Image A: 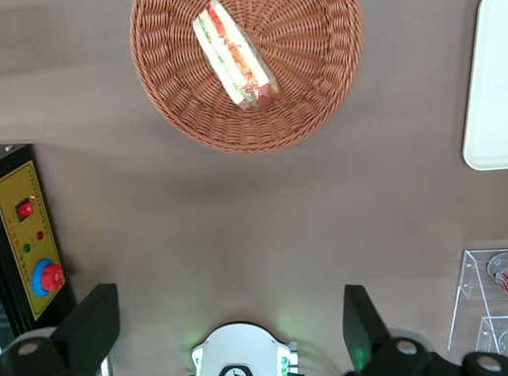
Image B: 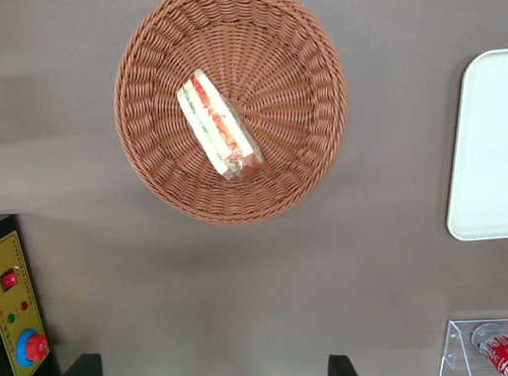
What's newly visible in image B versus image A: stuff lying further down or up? up
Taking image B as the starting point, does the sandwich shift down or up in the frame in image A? up
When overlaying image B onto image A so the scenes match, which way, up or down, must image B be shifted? up
